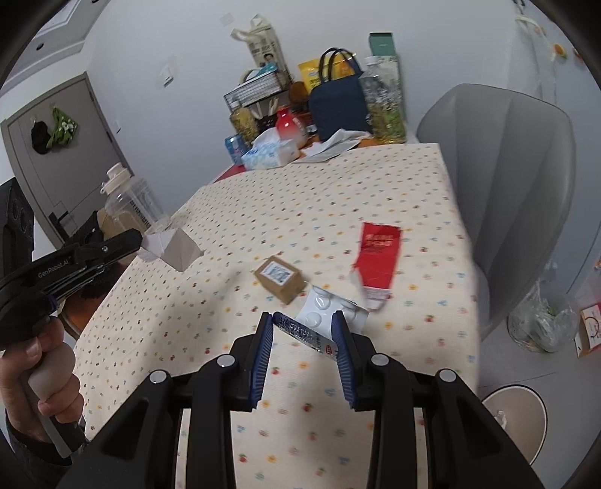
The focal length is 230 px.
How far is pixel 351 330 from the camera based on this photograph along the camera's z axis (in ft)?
0.439

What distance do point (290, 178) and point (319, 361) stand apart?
41.0 cm

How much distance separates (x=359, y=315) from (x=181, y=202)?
1677mm

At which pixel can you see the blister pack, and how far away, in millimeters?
(322, 318), 139 millimeters

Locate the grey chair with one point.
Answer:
(518, 161)

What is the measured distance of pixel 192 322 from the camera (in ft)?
0.870

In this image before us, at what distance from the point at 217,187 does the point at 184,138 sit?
0.801 metres

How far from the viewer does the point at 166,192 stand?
1467 millimetres

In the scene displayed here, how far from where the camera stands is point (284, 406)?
0.160m

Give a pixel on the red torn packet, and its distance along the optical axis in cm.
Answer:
[377,256], 24.1 cm

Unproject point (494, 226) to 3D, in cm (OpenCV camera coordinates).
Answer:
(47.2, -7.7, 40.8)

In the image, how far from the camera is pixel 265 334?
3.84 inches

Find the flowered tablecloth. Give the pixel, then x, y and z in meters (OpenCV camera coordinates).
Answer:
[338,196], at (0.062, -0.102, 0.370)

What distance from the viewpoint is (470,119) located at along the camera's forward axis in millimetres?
381

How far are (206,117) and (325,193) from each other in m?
1.024

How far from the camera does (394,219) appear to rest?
0.930 feet

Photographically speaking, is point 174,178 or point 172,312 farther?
point 174,178

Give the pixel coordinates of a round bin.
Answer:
[515,418]

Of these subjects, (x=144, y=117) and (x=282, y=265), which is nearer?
(x=282, y=265)

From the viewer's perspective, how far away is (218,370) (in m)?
0.067

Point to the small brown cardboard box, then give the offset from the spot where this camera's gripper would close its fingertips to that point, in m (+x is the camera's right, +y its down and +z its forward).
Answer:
[280, 278], offset (-0.022, -0.016, 0.103)

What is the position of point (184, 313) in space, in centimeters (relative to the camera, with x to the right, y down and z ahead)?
(-15.9, 7.7, 28.2)

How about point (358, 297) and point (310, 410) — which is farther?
point (358, 297)
